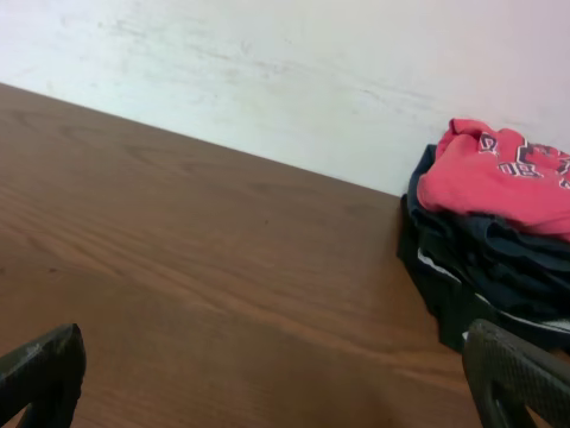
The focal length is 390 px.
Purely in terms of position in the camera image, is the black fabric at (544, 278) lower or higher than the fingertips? higher
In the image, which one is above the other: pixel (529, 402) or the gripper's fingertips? the gripper's fingertips
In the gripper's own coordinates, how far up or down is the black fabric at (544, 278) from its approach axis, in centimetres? down: 11.7
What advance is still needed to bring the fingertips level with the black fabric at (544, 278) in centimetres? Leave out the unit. 20.5
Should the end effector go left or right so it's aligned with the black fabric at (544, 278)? right
